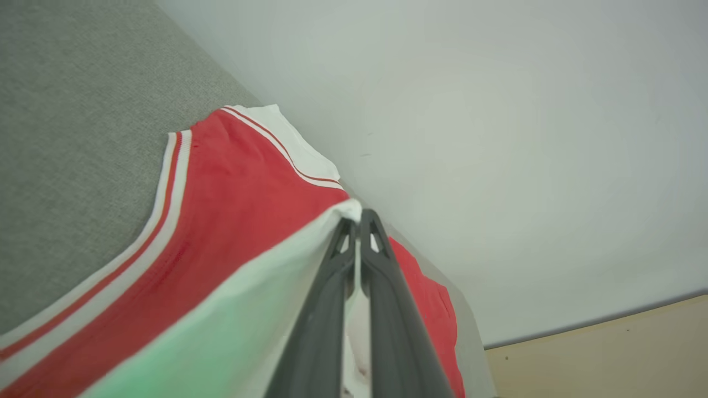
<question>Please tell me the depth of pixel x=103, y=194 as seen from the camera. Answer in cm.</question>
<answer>about 13.5 centimeters</answer>
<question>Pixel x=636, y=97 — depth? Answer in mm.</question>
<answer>about 452 millimeters</answer>
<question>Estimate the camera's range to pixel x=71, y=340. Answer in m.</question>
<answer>about 0.103 meters</answer>
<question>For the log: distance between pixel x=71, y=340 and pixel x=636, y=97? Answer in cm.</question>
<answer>about 76.5 centimeters</answer>
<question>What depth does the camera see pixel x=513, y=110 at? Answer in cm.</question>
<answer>about 47.7 centimeters</answer>
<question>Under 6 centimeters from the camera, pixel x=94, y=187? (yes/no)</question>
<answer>no</answer>
